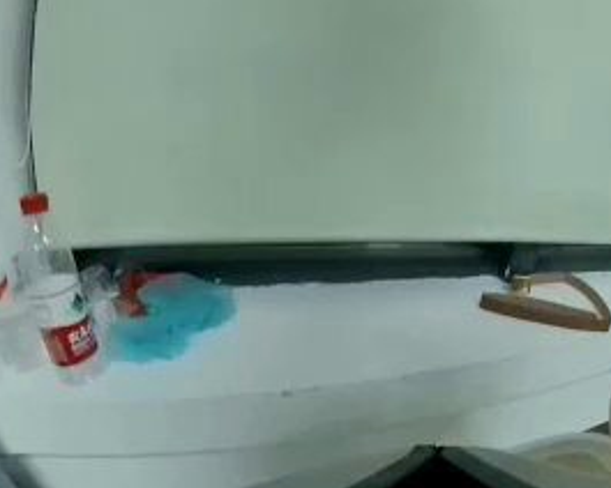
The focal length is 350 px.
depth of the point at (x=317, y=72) The camera is 0.494 meters from the point at (x=317, y=72).
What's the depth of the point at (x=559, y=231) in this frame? Somewhere near 0.600 meters.
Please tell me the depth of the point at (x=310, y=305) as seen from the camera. 0.596 meters.
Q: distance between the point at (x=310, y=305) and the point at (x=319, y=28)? Roughly 0.428 meters in a straight line.
